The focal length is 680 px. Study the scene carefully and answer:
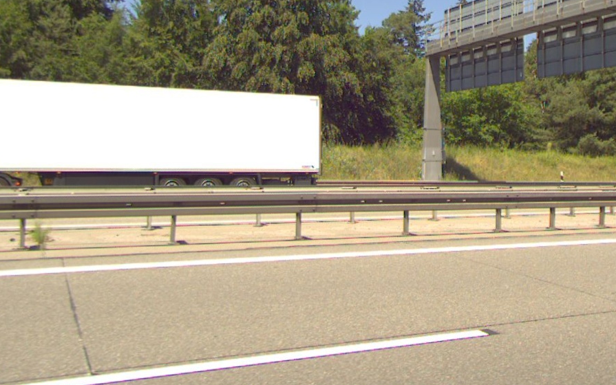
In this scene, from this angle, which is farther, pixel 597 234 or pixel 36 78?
pixel 36 78

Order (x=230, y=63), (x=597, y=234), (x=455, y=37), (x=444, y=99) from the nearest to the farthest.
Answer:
1. (x=597, y=234)
2. (x=455, y=37)
3. (x=230, y=63)
4. (x=444, y=99)

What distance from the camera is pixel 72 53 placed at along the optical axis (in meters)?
47.6

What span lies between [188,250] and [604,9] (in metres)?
23.3

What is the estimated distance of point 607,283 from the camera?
24.3ft

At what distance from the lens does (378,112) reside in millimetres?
53733

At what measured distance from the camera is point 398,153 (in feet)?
130

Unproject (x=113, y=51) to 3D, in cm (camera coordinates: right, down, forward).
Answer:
(-1382, -972, 4946)

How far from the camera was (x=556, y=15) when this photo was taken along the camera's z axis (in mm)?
27575

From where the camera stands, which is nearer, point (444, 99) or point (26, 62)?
point (26, 62)

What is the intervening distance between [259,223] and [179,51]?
4061cm

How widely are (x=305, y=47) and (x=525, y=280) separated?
137 feet

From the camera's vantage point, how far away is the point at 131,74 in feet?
165

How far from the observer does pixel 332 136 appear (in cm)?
2694

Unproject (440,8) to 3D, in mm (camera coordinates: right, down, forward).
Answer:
(7556, -10025, 37392)

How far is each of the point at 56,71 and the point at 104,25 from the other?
17.2ft

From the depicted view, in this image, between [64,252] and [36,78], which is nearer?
[64,252]

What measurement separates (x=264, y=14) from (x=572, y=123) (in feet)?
93.2

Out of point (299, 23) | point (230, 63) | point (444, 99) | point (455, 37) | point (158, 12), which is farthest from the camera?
point (444, 99)

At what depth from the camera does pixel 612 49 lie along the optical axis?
85.9 feet

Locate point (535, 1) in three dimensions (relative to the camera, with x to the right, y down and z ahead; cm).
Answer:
(1054, -852, 3005)

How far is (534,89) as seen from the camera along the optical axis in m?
68.6

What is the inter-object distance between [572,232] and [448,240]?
9.06 feet
